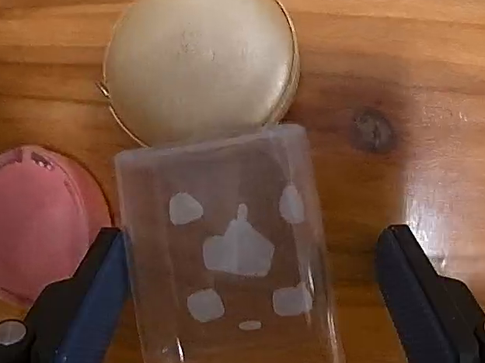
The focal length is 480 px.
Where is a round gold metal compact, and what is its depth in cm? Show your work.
Position in the image: (200, 62)
Edge pixels: (103, 67), (295, 40)
Size in the image = √((295 − 103)² + (67 − 40)²) = 194 px
True size ≈ 5.0 cm
Depth = focal length × true size / size in the image = 480 × 5.0 / 194 = 12.4 cm
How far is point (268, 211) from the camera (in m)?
0.105
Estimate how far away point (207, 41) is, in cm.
11.7
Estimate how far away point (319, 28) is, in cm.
13.1
